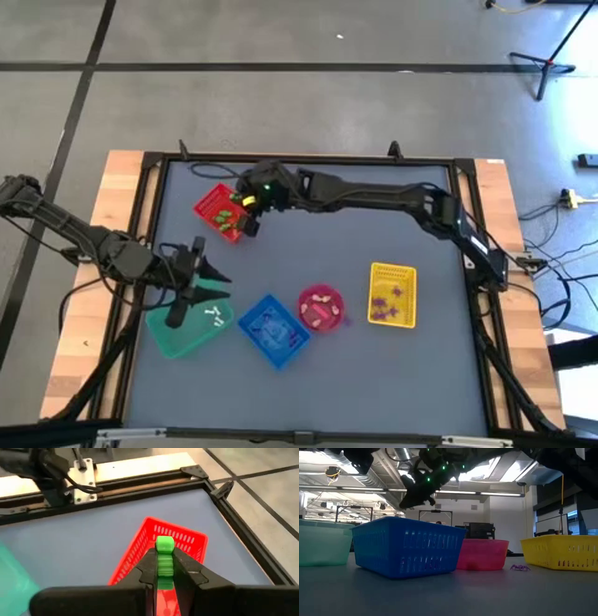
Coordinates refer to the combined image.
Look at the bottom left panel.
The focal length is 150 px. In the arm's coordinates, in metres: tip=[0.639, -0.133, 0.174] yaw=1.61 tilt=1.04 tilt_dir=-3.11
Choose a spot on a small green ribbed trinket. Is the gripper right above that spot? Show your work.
Small green ribbed trinket: at (164, 556)
Where the gripper would land: (163, 557)
Error right in the picture ≈ 0.000 m
Error up in the picture ≈ -0.006 m
Picture right, in the arm's axes = (cos(yaw), sin(yaw)) = (cos(1.61), sin(1.61)) = (-0.039, 0.999)
Picture up, in the arm's axes = (-sin(yaw), cos(yaw)) = (-0.999, -0.039)
Move = error right × picture right + error up × picture up = 0.000 × (-0.039, 0.999) + (-0.006) × (-0.999, -0.039) = (0.006, 0.000) m
Target = tip + move = (0.639, -0.133) + (0.006, 0.000) = (0.645, -0.133) m
Length of the move = √(0.006² + 0.000²) = 0.006 m
Lined up (within 0.02 m)? 0.006 < 0.02, so yes
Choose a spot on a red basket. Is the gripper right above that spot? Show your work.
Red basket: at (179, 541)
Where the gripper would land: (163, 557)
Error right in the picture ≈ 0.048 m
Error up in the picture ≈ 0.108 m
Picture right, in the arm's axes = (cos(yaw), sin(yaw)) = (cos(1.61), sin(1.61)) = (-0.039, 0.999)
Picture up, in the arm's axes = (-sin(yaw), cos(yaw)) = (-0.999, -0.039)
Move = error right × picture right + error up × picture up = 0.048 × (-0.039, 0.999) + 0.108 × (-0.999, -0.039) = (-0.110, 0.044) m
Target = tip + move = (0.639, -0.133) + (-0.110, 0.044) = (0.529, -0.089) m
Length of the move = √((-0.110)² + 0.044²) = 0.118 m
Lined up (within 0.02 m)? 0.118 ≥ 0.02, so no
